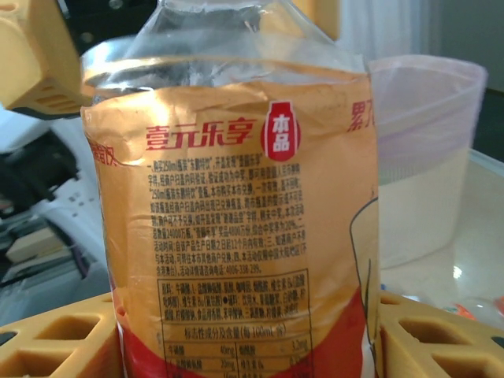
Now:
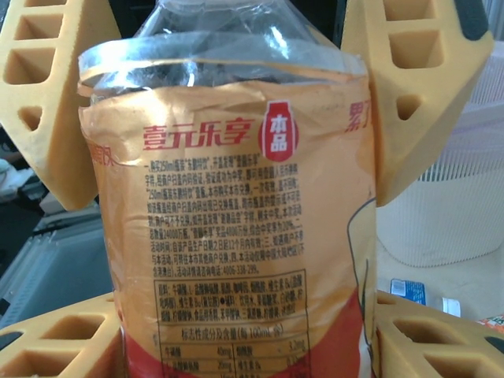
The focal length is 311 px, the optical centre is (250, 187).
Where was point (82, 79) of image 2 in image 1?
moved
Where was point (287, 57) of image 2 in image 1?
moved
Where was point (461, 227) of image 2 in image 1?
[411, 226]
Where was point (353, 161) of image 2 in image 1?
moved
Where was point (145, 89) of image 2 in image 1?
moved
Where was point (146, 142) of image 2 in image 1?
moved
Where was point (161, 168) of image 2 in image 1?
moved
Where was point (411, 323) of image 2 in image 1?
on the gripper
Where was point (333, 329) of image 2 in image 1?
moved
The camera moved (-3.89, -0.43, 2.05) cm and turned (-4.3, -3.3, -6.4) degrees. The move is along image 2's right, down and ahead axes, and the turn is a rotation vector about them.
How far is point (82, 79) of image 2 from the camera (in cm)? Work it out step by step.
Match in image 1: it moved, so can't triangulate
Depth by eye: about 6.0 cm
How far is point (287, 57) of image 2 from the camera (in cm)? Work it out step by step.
Match in image 1: it moved, so can't triangulate
Depth by eye: about 5.5 cm
